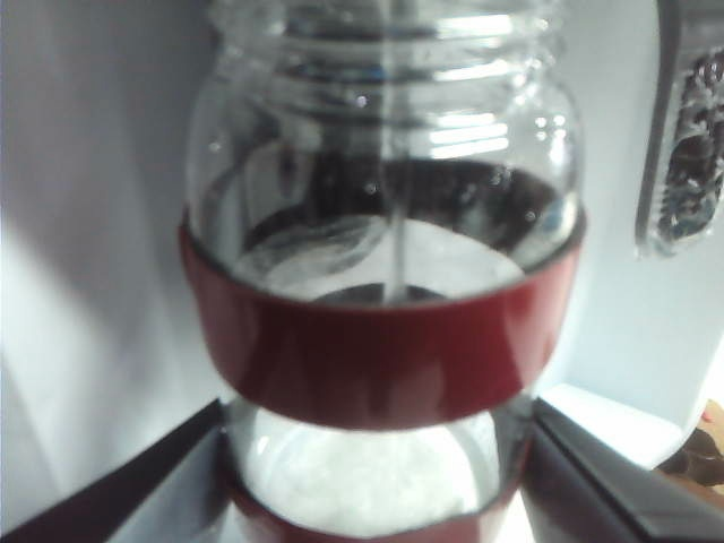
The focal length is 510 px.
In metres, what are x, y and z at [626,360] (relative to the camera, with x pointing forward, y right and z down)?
(0.238, 0.117, 0.040)

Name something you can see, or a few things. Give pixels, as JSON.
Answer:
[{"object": "water bottle", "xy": [384, 351]}]

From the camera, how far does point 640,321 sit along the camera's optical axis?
0.225 metres

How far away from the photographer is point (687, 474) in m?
0.266

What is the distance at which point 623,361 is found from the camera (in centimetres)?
23.9

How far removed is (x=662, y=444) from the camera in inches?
9.74

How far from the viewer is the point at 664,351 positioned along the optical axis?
227mm

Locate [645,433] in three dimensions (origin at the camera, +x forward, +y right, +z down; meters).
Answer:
(0.249, 0.132, 0.077)

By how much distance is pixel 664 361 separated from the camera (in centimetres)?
22.9

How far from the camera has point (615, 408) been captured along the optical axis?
9.95 inches

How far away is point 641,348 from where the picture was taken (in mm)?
232
